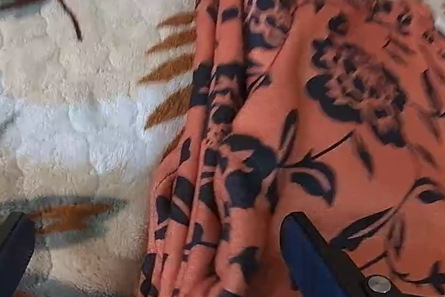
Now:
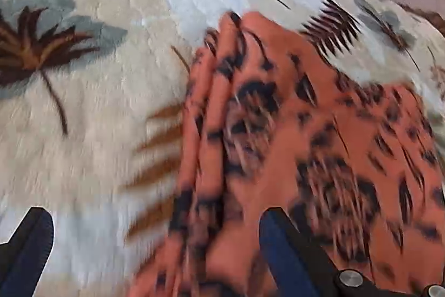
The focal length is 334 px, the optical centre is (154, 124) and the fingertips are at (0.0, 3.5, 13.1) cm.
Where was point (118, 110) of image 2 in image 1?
[131, 19]
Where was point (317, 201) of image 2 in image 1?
[341, 78]
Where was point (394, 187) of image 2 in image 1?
[419, 79]
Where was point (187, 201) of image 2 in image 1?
[206, 77]
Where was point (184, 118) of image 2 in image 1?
[196, 18]
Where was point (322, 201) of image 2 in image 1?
[347, 80]
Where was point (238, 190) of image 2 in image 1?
[262, 58]
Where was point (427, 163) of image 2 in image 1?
out of view
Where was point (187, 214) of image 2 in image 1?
[208, 88]
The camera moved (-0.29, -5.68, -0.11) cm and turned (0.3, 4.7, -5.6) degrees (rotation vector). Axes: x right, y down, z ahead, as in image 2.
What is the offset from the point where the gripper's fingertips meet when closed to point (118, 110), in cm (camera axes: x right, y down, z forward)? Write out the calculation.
In image 1: (131, 19)
Lens distortion: small
Corrected for the turn = (131, 19) rotated by (-0.3, -4.7, 5.6) degrees = (114, 17)
Shift in y = 17 - 110 = -93 px
Pixels from centre = 17 - 124 = -107 px
Depth = (focal length * move down - pixels from centre * move ahead) / shift = (334 * (-5.68) - (-107) * (-0.11)) / (-93) = (-1897.12 - 11.77) / (-93) = -1908.89 / (-93) = 20.5 cm
Right of the camera = (x - centre x) * depth / focal length = (118 - 154) * 20.5 / 334 = -2.2 cm
Down from the camera = (y - centre y) * depth / focal length = (110 - 124) * 20.5 / 334 = -0.9 cm
From the fingertips = (right, down, depth) - fingertips = (-2.2, -0.9, 20.5) - (0.0, 3.5, 13.1) = (-2.2, -4.4, 7.4) cm
Between the fingers? no
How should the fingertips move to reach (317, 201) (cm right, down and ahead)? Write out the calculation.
In image 1: (341, 78)
Lens distortion: too large to triangulate
Estimated depth: about 15.8 cm
Right of the camera: about 8.6 cm
Down from the camera: about 4.1 cm
From the fingertips = (right, down, depth) - fingertips = (8.6, 4.1, 15.8) - (0.0, 3.5, 13.1) = (8.6, 0.6, 2.7) cm
Between the fingers? no
